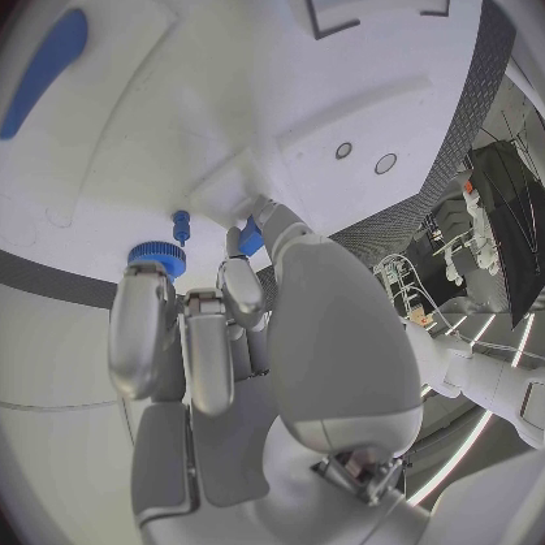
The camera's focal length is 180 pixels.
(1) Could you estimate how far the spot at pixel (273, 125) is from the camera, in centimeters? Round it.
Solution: It's 9 centimeters away.
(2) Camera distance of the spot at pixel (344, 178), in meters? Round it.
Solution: The spot at pixel (344, 178) sits about 0.13 meters away.
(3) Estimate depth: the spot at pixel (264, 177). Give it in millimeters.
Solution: 118 millimeters or so.
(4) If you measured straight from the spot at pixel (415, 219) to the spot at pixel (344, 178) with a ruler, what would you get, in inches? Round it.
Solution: I get 11 inches.
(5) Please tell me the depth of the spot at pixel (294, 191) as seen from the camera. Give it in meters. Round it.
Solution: I'd estimate 0.14 meters.
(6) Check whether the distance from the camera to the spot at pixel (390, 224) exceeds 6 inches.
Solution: yes
